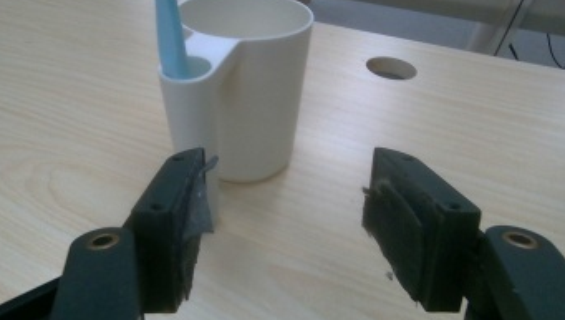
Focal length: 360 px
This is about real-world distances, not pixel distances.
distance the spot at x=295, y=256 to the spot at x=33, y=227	14.8 cm
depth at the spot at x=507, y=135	29.9 cm
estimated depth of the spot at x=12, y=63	32.4 cm
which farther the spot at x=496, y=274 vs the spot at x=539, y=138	The spot at x=539, y=138
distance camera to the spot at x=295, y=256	19.7 cm
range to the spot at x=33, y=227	19.4 cm
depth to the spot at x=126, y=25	40.2 cm
